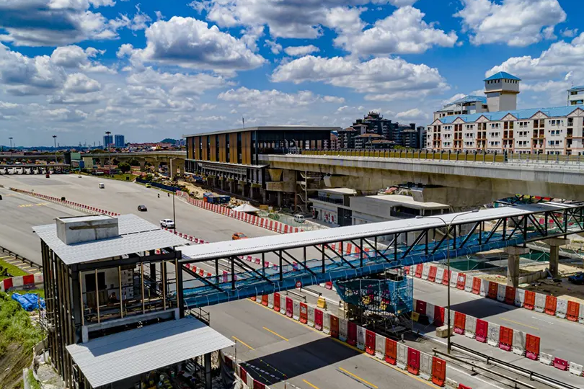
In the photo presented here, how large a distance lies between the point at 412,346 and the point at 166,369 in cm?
1450

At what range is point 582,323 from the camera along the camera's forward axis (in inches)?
1340

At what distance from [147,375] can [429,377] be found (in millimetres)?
14470

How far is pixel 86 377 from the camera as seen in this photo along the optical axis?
19.3 meters

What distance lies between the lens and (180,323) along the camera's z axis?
23.8 metres

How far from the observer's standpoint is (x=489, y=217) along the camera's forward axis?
38154mm

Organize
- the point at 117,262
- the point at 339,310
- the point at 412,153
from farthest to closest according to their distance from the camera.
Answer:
the point at 412,153, the point at 339,310, the point at 117,262

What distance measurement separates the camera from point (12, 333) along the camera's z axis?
37064 mm

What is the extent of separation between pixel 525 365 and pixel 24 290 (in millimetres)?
42160

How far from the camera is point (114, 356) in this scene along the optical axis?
2090 centimetres

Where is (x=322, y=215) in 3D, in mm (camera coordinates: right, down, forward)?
(4737, 3297, 75252)

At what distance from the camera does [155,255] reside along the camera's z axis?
77.1 feet

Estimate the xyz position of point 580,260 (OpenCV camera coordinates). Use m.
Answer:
(32.34, 7.42, 53.96)

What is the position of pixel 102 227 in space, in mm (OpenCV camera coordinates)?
(-9366, 1641, 24755)

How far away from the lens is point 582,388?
2452 centimetres

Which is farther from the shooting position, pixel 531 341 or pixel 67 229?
pixel 531 341

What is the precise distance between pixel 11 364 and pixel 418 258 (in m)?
29.8

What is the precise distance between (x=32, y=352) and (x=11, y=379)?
251cm

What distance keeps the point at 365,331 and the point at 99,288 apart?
15.5 metres

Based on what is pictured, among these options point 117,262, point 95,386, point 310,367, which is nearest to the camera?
point 95,386

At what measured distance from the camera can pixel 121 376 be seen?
19498mm

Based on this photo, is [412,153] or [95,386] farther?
[412,153]
